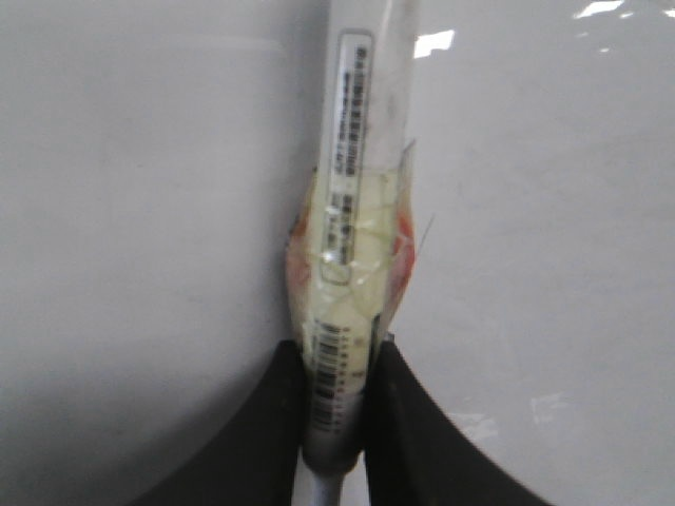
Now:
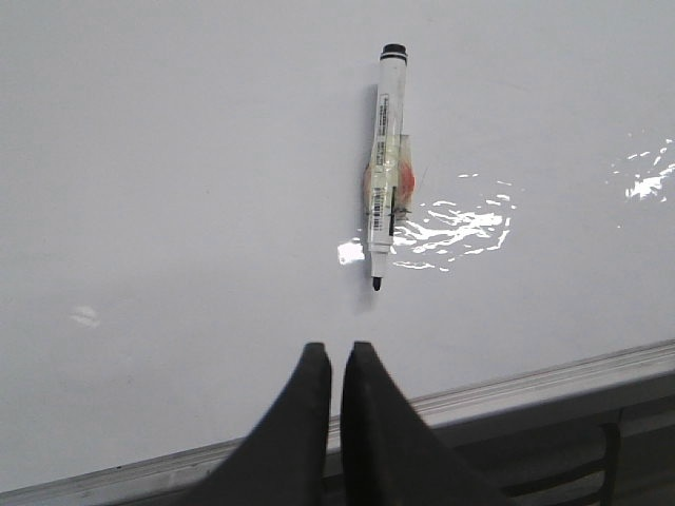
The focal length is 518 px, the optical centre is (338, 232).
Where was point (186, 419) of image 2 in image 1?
out of view
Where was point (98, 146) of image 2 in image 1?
out of view
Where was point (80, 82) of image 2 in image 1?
out of view
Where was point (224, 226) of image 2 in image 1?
out of view
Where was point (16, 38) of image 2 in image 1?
out of view
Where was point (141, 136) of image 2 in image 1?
out of view
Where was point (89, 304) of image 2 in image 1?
out of view
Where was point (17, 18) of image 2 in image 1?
out of view
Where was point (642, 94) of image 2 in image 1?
out of view
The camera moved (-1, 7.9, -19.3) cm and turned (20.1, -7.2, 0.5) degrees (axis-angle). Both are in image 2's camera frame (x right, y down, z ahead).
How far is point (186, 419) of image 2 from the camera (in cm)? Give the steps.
Same point in image 1: out of view, so can't triangulate
Estimated depth ≈ 29.5 cm
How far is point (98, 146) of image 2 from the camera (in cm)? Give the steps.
Same point in image 1: out of view, so can't triangulate
Estimated depth ≈ 30.1 cm
